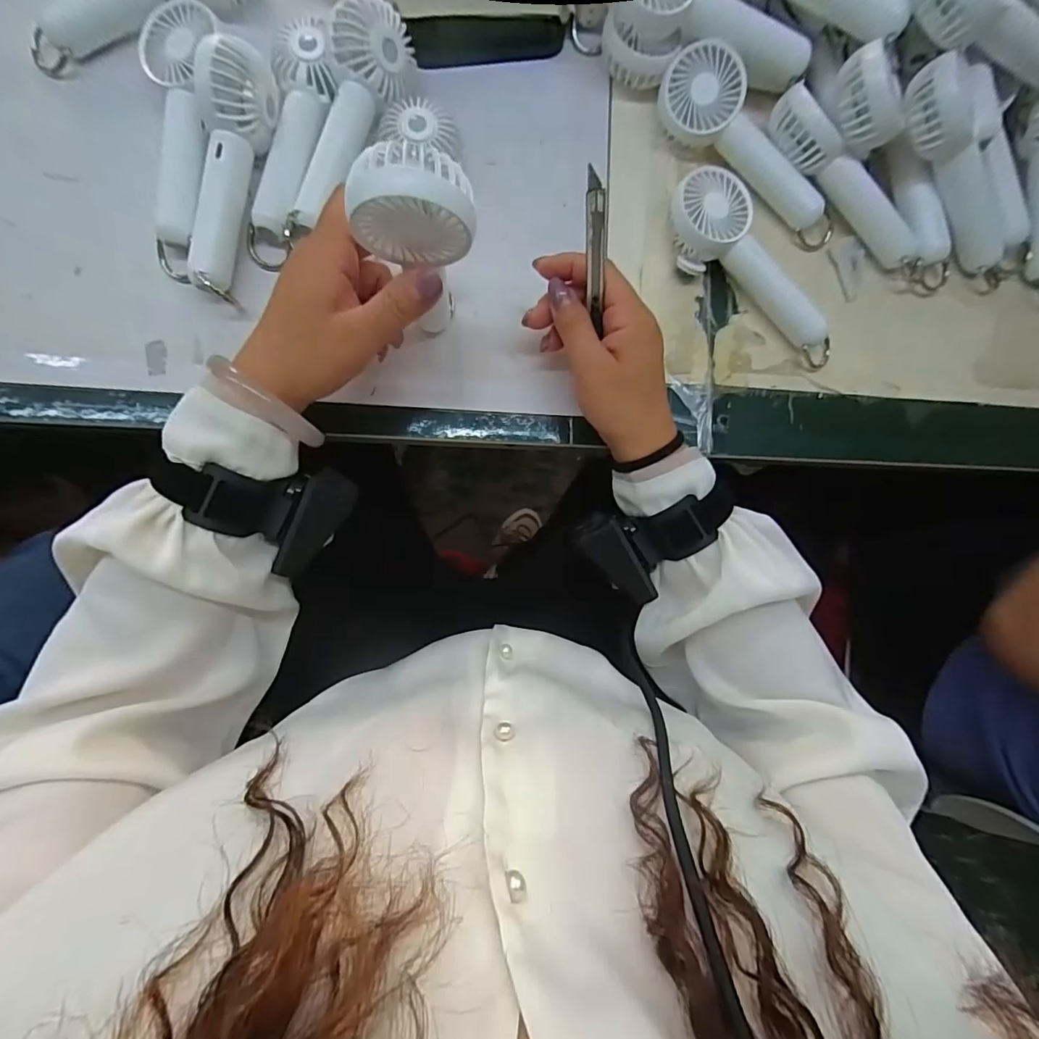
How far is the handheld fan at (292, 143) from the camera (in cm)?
33.3
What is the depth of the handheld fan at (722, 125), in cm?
35.6
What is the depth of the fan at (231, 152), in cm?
31.2
